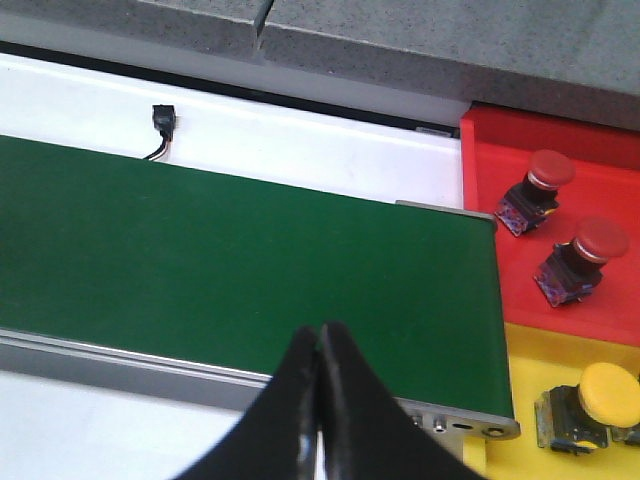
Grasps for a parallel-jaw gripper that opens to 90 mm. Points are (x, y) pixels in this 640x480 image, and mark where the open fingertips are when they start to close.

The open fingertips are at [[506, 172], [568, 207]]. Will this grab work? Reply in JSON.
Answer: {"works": true}

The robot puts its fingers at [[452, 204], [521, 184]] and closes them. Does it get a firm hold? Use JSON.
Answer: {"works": false, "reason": "finger_hits_object"}

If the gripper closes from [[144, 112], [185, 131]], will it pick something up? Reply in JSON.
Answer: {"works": true}

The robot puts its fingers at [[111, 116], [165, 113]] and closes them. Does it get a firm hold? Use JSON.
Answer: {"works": false, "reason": "finger_hits_object"}

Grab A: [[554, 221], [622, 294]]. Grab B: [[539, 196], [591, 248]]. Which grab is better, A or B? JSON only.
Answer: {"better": "A", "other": "finger_hits_object"}

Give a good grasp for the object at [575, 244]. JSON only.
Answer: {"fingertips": [[534, 254], [631, 259]]}

